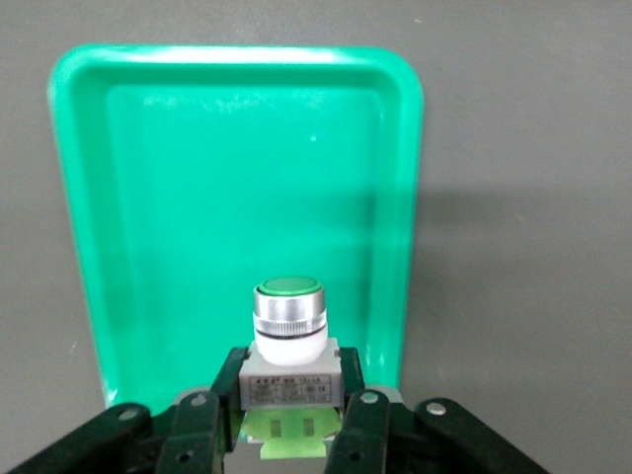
Tell me the distance between the camera and point (326, 65).
From the lens, point (326, 65) is about 0.265 m away.

For this image, determine the depth of point (455, 359).
In this image, the depth of point (455, 359) is roughly 0.360 m.

Find the depth of point (439, 159).
The camera is separated from point (439, 159) by 0.305 m.

Tell me: point (549, 110) or point (448, 326), which is nearer the camera?
When point (549, 110) and point (448, 326) are compared by distance to the camera, the closer is point (549, 110).

Estimate the camera's range to point (530, 227).
The estimated depth of point (530, 227) from the camera is 0.320 m.

Point (2, 215) — depth?
Point (2, 215) sits 0.327 m from the camera.

